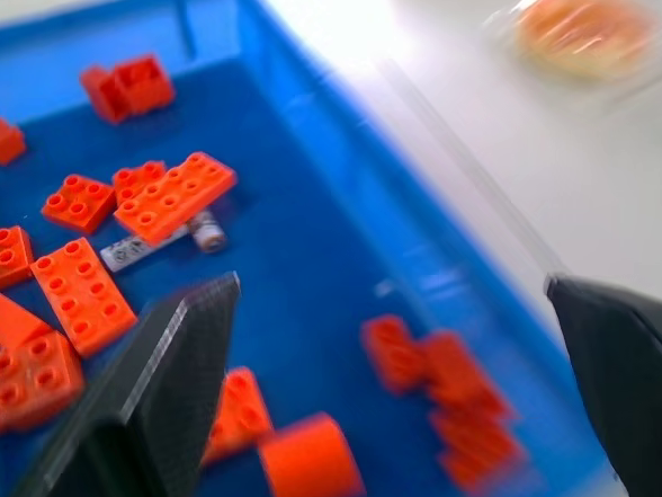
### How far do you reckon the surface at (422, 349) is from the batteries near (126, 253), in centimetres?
Around 15.7cm.

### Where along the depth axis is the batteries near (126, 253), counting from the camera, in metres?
I'd estimate 0.230m.

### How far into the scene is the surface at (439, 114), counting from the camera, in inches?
Maybe 12.3in.

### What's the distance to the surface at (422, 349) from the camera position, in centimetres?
Close to 19.0cm.

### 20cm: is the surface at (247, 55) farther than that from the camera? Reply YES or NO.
YES.

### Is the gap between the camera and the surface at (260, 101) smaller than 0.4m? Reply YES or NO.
YES.

